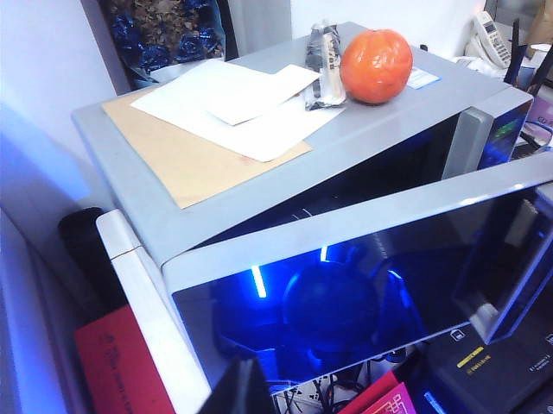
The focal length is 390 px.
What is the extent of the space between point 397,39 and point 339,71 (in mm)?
94

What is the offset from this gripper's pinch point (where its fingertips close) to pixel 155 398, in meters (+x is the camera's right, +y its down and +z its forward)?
(-0.199, 0.273, 0.546)

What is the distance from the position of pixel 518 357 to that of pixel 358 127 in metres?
0.603

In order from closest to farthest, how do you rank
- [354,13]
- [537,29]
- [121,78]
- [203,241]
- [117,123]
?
[203,241], [117,123], [121,78], [354,13], [537,29]

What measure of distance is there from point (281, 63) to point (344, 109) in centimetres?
14.4

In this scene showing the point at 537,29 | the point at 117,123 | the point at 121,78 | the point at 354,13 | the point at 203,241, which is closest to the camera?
the point at 203,241

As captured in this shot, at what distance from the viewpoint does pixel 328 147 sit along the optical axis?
39.4cm

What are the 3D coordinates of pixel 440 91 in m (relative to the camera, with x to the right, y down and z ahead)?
(0.183, -0.136, 0.461)

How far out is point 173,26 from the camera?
65.8 centimetres

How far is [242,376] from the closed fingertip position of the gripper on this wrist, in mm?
3

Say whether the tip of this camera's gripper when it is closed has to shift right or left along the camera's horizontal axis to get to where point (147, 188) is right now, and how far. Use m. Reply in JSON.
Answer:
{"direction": "left", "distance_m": 0.116}

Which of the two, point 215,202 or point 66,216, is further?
point 66,216

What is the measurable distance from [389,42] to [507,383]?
642mm

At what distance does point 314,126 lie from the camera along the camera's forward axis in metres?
0.419

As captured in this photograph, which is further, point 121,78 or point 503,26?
point 503,26

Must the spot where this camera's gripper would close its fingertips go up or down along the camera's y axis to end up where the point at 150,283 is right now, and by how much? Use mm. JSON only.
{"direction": "down", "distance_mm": 82}

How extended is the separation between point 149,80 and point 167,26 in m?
0.094

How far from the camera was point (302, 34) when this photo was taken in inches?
29.55

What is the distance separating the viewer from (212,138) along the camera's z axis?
411mm

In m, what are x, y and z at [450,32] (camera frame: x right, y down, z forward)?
(0.421, -0.444, 0.995)

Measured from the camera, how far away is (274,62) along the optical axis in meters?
0.536

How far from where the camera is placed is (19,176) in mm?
804

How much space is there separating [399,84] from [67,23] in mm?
608

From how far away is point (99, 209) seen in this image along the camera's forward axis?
3.026ft

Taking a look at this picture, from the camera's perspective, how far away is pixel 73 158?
2.754 ft

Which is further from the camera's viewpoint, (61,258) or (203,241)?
(61,258)

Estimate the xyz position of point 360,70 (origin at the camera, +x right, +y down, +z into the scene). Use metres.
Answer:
(0.080, -0.143, 0.407)
